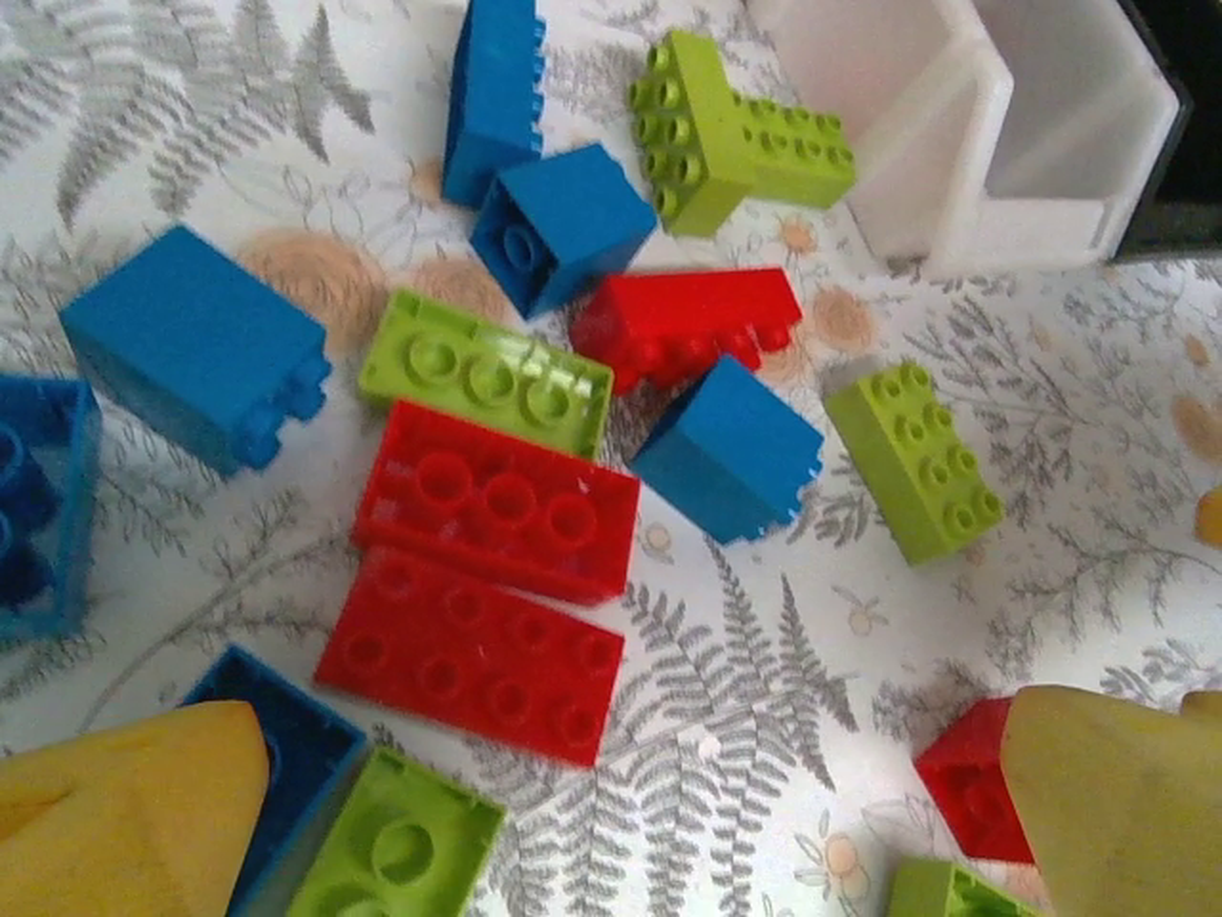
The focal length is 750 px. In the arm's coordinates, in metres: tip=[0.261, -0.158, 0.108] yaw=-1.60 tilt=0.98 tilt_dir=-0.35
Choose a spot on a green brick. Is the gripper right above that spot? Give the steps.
Green brick: pixel (443, 358)
Where the gripper would land: (460, 773)
Gap right in the image ≈ -0.015 m
Gap up in the image ≈ 0.102 m
Image right, in the arm's axes = (cos(yaw), sin(yaw)) = (cos(-1.60), sin(-1.60)) = (-0.029, -1.000)
Image up, in the arm's axes = (-sin(yaw), cos(yaw)) = (1.000, -0.029)
Move = gap right × image right + gap up × image up = -0.015 × (-0.029, -1.000) + 0.102 × (1.000, -0.029) = (0.102, 0.012) m
New position = tip + move = (0.261, -0.158) + (0.102, 0.012) = (0.363, -0.146) m
Length of the move = √(0.102² + 0.012²) = 0.103 m
Lined up (within 0.02 m)? 0.103 ≥ 0.02, so no
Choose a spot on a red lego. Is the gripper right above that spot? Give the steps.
Red lego: pixel (430, 640)
Where the gripper would land: (460, 773)
Gap right in the image ≈ -0.013 m
Gap up in the image ≈ 0.025 m
Image right, in the arm's axes = (cos(yaw), sin(yaw)) = (cos(-1.60), sin(-1.60)) = (-0.029, -1.000)
Image up, in the arm's axes = (-sin(yaw), cos(yaw)) = (1.000, -0.029)
Move = gap right × image right + gap up × image up = -0.013 × (-0.029, -1.000) + 0.025 × (1.000, -0.029) = (0.025, 0.012) m
New position = tip + move = (0.261, -0.158) + (0.025, 0.012) = (0.286, -0.146) m
Length of the move = √(0.025² + 0.012²) = 0.028 m
Lined up (within 0.02 m)? 0.028 ≥ 0.02, so no
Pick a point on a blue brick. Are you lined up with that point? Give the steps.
Blue brick: pixel (180, 335)
Where the gripper would land: (460, 773)
Gap right in the image ≈ -0.071 m
Gap up in the image ≈ 0.079 m
Image right, in the arm's axes = (cos(yaw), sin(yaw)) = (cos(-1.60), sin(-1.60)) = (-0.029, -1.000)
Image up, in the arm's axes = (-sin(yaw), cos(yaw)) = (1.000, -0.029)
Move = gap right × image right + gap up × image up = -0.071 × (-0.029, -1.000) + 0.079 × (1.000, -0.029) = (0.081, 0.069) m
New position = tip + move = (0.261, -0.158) + (0.081, 0.069) = (0.342, -0.089) m
Length of the move = √(0.081² + 0.069²) = 0.106 m
Lined up (within 0.02 m)? 0.106 ≥ 0.02, so no
